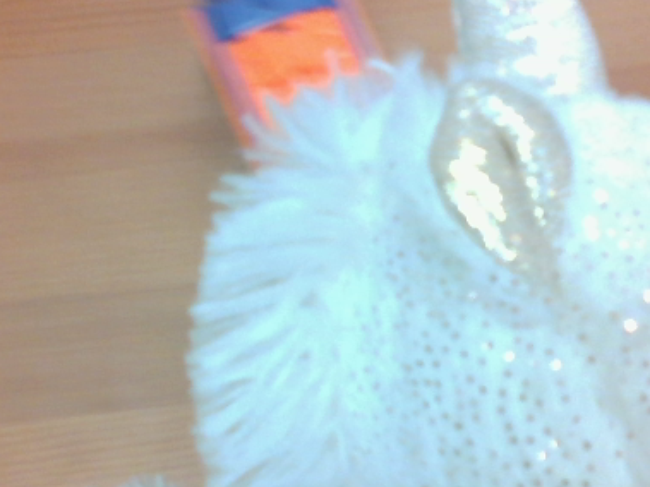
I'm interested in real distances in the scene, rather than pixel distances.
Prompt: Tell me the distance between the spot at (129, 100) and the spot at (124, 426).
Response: 12.1 centimetres

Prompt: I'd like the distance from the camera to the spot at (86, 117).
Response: 39.0 centimetres

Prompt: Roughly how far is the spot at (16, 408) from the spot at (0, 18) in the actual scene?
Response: 14.8 centimetres

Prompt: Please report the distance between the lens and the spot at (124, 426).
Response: 37.0 centimetres

